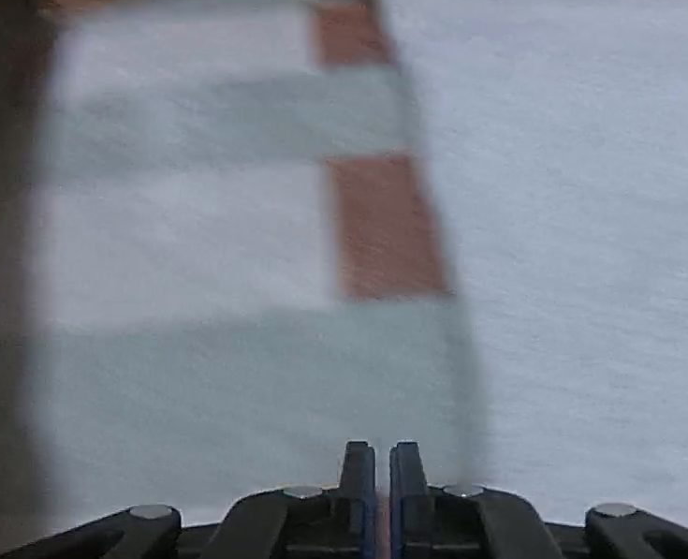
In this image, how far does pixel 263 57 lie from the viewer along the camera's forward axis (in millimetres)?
319

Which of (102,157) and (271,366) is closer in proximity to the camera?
(271,366)

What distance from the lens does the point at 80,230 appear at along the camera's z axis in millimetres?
242

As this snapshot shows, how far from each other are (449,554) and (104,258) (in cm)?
17.6

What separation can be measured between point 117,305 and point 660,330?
0.17 metres

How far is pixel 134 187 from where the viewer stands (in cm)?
25.8

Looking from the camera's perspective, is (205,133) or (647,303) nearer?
(647,303)

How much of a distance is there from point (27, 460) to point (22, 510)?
0.02 metres

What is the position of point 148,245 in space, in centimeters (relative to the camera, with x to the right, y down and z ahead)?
(-6.8, -1.2, 23.7)

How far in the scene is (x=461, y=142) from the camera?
0.27m

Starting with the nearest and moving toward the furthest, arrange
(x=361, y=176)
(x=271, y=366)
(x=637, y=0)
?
1. (x=271, y=366)
2. (x=361, y=176)
3. (x=637, y=0)

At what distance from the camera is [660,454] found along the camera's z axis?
0.587 feet

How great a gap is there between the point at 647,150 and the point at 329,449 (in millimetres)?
186

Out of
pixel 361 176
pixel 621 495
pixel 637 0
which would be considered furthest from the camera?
pixel 637 0

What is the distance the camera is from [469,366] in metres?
0.20

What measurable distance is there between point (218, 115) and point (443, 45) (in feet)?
0.38

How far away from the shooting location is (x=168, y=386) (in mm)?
200

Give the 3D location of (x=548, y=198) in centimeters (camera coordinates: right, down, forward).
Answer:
(7.5, -3.1, 25.2)

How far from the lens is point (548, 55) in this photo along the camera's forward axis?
324mm

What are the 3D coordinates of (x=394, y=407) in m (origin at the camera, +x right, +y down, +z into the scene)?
(0.014, 0.036, 0.194)

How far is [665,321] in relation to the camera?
210mm

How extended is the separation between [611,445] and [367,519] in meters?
0.10
